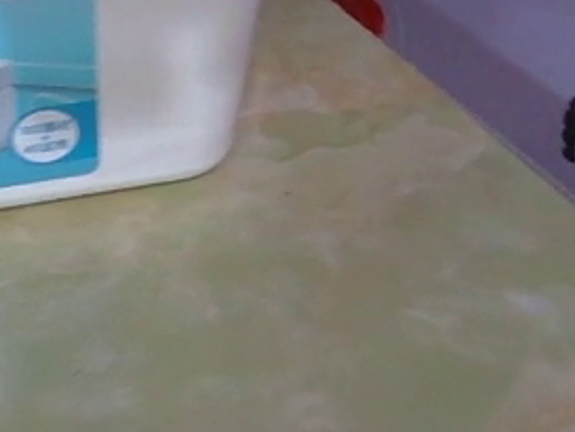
### What depth would a depth sensor at the camera report for the spot at pixel x=228, y=331, in centimeters? Digits only.
22.2

### Tell me if the spot at pixel x=340, y=283 is beyond 20 centimetres from the camera.
Yes.

### Is the spot at pixel x=533, y=216 nearer the camera than the spot at pixel x=422, y=357, or is it the reverse?
spot at pixel x=422, y=357

### Measure how far the spot at pixel x=17, y=405 and the spot at pixel x=458, y=22 are from each other. Report lengths in centimeters. Digits only.
29.4

### How much distance separates the camera from the spot at pixel x=458, y=22, in centimeters? Digits only.
41.1

